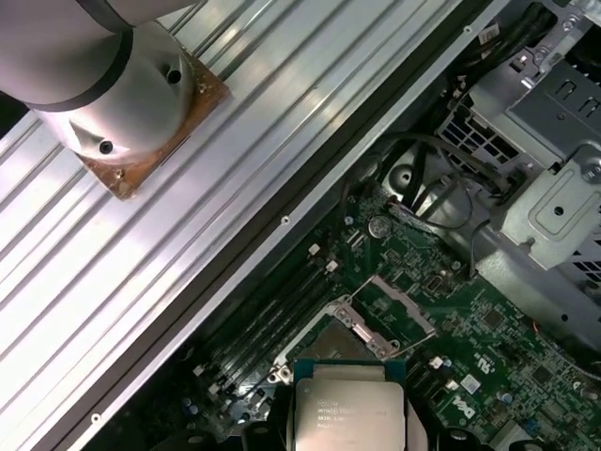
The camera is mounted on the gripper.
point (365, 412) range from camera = 0.141 m
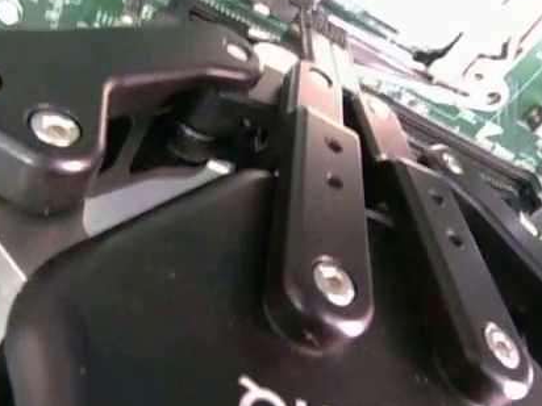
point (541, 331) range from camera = 0.105 m
